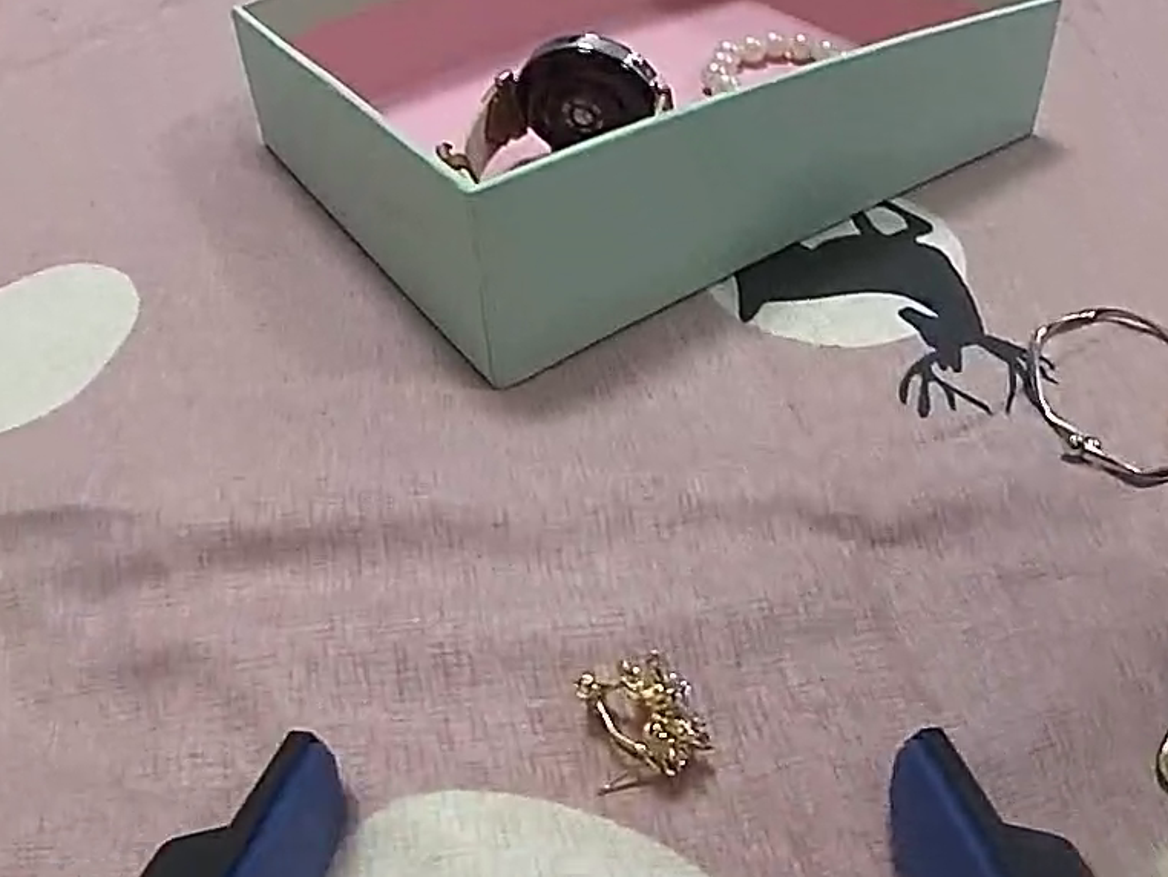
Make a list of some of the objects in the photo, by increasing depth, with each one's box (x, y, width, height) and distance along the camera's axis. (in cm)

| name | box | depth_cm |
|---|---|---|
| gold brooch | [575, 652, 138, 142] | 13.4 |
| wristwatch | [437, 32, 236, 149] | 23.0 |
| pearl bracelet | [702, 32, 149, 65] | 27.5 |

